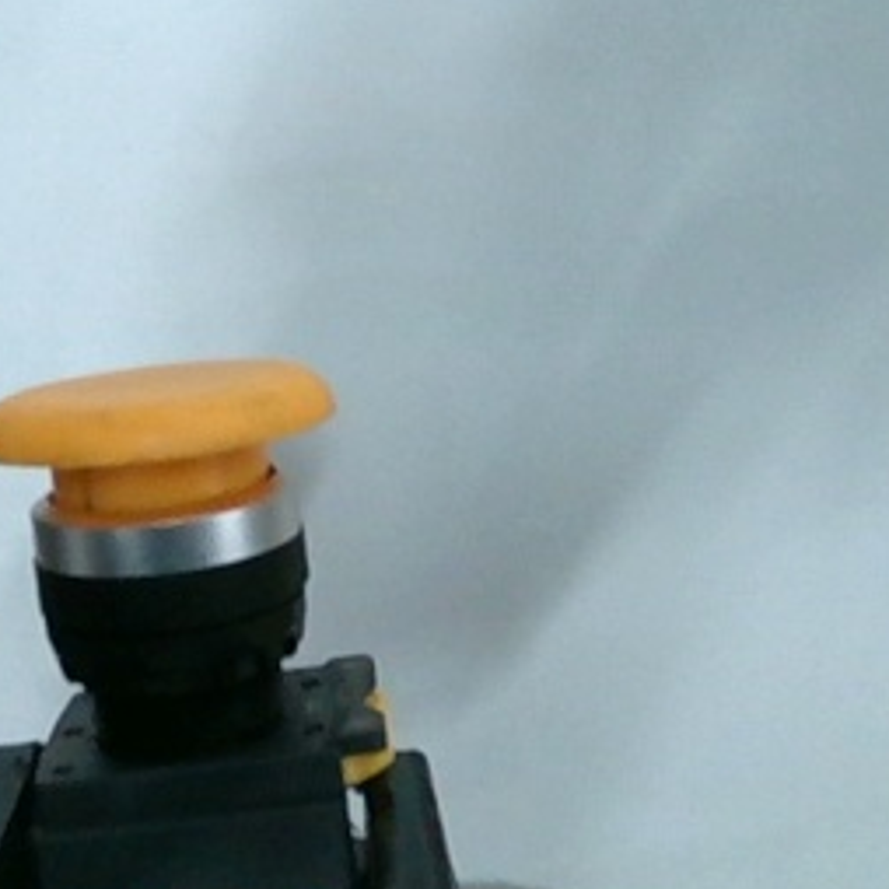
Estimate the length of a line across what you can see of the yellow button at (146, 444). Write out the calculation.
Physical size ≈ 3.4 cm
Edge pixels: (4, 465), (322, 419)
Apparent size = √((322 − 4)² + (465 − 419)²) = 321 px
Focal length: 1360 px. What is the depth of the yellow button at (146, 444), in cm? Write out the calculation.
Depth = focal length × physical size ÷ apparent size = 1360 × 3.4 ÷ 321 = 14.4 cm
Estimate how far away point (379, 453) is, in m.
0.22
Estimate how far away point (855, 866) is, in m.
0.24
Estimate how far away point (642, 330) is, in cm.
22.0
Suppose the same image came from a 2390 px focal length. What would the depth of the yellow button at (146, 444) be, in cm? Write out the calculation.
Depth = focal length × physical size ÷ apparent size = 2390 × 3.4 ÷ 321 = 25.3 cm
